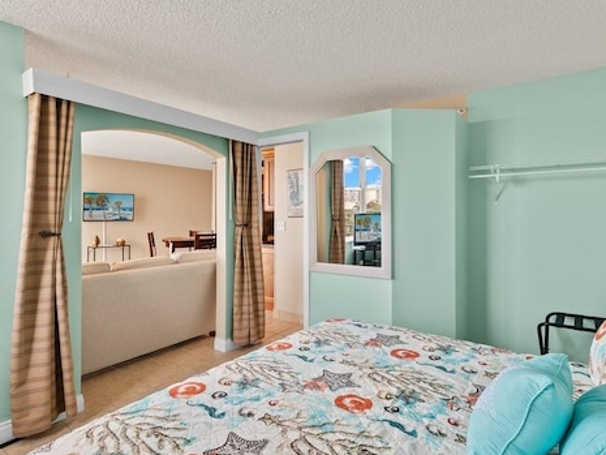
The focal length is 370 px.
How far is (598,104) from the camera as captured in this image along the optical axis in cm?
303

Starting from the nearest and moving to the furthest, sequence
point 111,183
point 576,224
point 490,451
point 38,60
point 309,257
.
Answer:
point 490,451 → point 38,60 → point 576,224 → point 309,257 → point 111,183

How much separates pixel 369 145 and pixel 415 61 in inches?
31.1

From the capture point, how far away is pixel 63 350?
91.9 inches

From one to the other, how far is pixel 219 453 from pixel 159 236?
789 cm

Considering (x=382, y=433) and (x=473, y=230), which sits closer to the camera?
(x=382, y=433)

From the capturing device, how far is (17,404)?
7.11ft

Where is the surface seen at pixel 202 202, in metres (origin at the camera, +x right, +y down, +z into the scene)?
(-2.57, -0.64, 9.28)

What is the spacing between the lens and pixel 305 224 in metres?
3.79

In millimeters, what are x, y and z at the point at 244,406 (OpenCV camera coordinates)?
(-227, 674, 1427)

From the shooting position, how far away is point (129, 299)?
3.29 metres

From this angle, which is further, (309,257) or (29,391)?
(309,257)

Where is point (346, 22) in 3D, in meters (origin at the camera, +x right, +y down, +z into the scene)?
(0.25, -1.24, 2.24)

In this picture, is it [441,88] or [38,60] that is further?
[441,88]

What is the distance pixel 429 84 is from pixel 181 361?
11.1 ft

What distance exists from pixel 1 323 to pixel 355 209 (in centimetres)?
280

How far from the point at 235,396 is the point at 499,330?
110 inches

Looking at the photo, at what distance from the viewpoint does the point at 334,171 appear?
3660 millimetres

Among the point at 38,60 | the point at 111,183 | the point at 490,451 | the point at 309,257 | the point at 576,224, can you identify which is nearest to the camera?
the point at 490,451

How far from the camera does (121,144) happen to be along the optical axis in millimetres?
6184

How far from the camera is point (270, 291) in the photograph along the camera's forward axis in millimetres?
5902

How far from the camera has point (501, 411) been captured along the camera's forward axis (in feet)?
3.72

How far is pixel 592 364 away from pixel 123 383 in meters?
3.05
